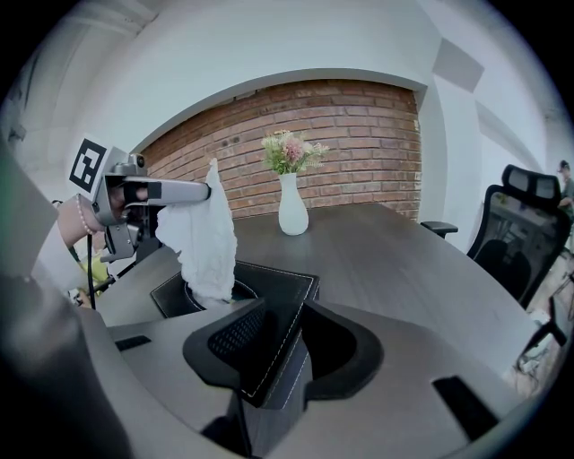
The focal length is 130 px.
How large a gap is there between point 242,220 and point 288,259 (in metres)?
0.504

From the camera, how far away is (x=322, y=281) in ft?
0.861

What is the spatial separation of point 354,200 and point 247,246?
2.036 ft

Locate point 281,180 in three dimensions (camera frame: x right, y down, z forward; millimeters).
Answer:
(-11, -164, 415)

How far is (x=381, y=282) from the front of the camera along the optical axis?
8.66 inches

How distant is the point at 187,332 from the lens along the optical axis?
0.050m

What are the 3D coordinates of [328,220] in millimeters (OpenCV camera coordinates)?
(181, -45, 539)

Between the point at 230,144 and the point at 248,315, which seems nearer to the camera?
the point at 248,315

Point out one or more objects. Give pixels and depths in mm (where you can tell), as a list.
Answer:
- brick wall [341, 144]: 595 mm
- black leather tissue box [268, 295]: 132 mm
- white tissue [205, 238]

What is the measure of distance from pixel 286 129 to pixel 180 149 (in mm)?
671

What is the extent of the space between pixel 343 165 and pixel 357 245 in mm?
494

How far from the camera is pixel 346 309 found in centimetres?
8.2

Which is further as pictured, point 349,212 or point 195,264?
point 349,212

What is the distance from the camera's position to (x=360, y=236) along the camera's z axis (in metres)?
0.391

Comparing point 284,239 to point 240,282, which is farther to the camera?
point 284,239

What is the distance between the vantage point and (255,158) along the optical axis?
66.4cm

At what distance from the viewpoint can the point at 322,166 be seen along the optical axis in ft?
2.134

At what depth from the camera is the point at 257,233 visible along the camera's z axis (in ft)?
1.794
